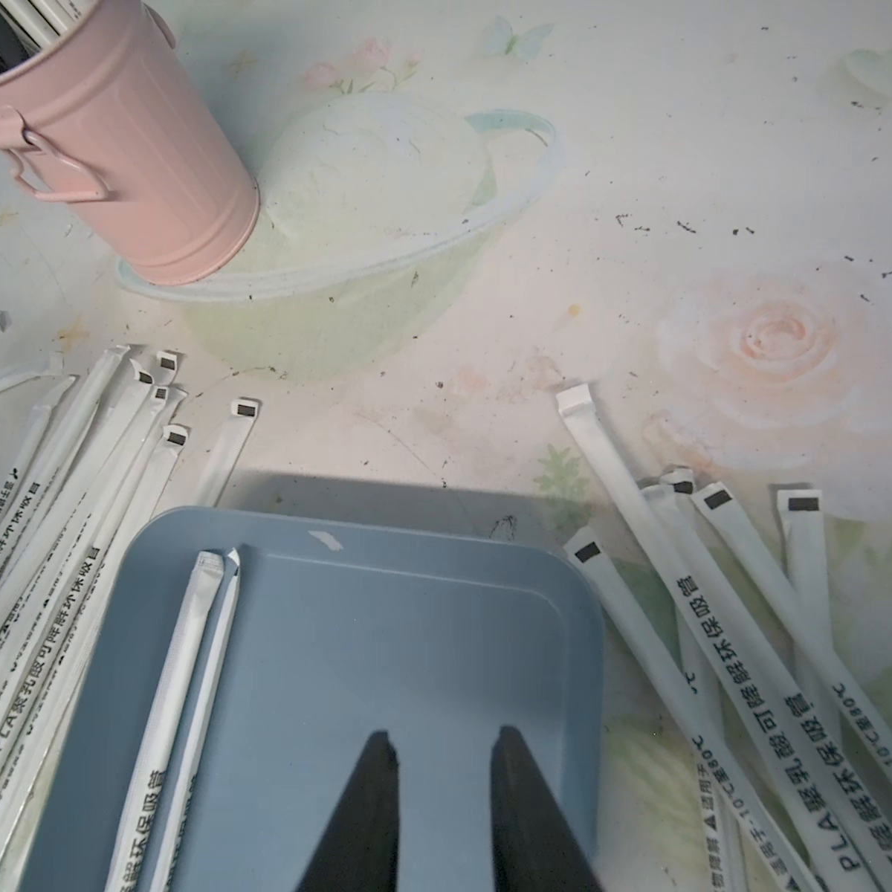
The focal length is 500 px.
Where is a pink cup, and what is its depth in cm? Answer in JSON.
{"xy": [99, 119], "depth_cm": 22.2}
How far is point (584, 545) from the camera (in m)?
0.21
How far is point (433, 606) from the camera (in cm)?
21.3
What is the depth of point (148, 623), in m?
0.21
